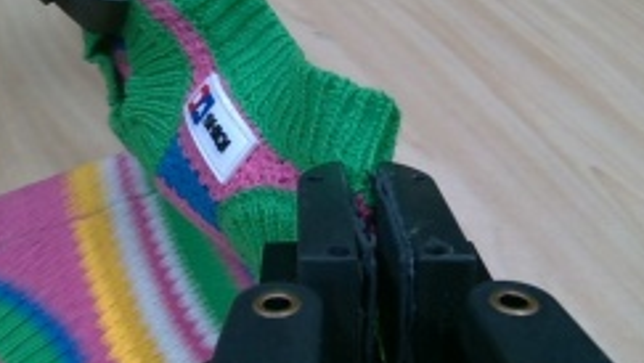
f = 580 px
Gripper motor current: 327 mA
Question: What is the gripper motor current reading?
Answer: 327 mA

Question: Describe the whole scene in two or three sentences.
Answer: A black gripper is closed on the green ribbed edge of a colorful knitted garment, which has pink, blue, yellow and white areas and a small white label. The garment is partly lifted above a light wood-grain surface. Another dark object, perhaps a second gripper, is partly visible at the top left.

Question: Which is closer: the point at (176, 276), the white label located at (218, 133)?
Answer: The white label located at (218, 133)

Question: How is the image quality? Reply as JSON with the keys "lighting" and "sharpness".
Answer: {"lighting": "bright and even", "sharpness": "slightly soft, low resolution"}

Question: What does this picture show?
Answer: It shows a black gripper holding part of a multicolored knitted garment over a light wooden-looking surface.

